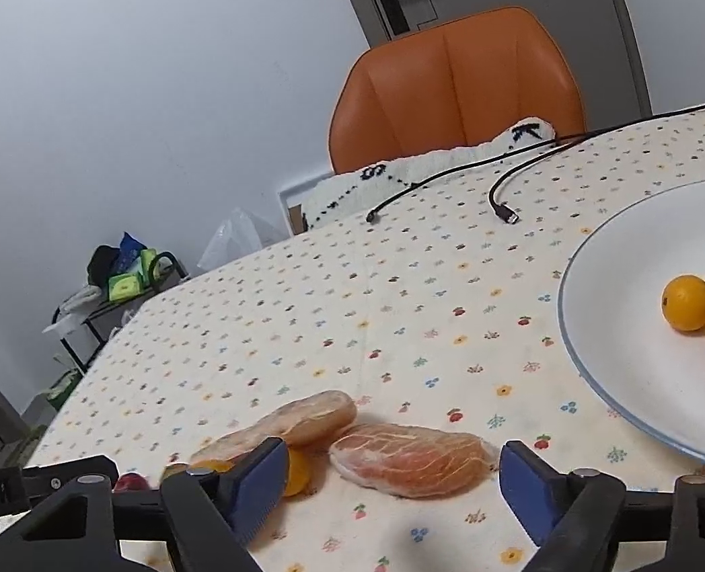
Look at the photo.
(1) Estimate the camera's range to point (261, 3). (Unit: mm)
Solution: Somewhere near 1479 mm.
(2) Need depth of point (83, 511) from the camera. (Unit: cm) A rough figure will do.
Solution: Its depth is about 8 cm.
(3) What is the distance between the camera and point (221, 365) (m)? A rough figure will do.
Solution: The camera is 0.36 m from point (221, 365).
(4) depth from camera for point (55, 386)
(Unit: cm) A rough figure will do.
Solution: Close to 200 cm.
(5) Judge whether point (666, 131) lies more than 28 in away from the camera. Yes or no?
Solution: No.
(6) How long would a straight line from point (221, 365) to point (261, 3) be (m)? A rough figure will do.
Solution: Just about 1.52 m.
